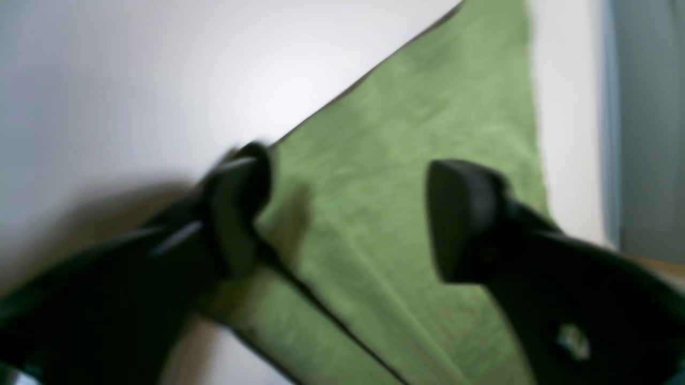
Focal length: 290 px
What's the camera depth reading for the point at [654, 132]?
It's about 0.519 meters away.
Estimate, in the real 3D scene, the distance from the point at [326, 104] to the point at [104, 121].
About 0.112 meters, straight-line.
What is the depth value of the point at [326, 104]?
0.184 meters or so.
